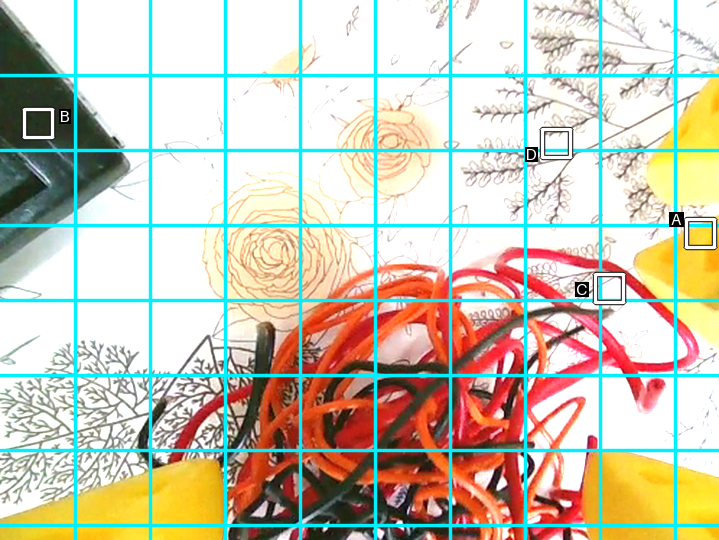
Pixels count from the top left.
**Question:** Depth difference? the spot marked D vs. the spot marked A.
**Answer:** 0.054 metres

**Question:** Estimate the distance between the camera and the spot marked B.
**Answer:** 0.105 metres

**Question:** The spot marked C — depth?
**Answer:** 0.168 metres

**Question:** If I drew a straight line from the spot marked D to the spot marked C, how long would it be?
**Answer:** 0.047 metres

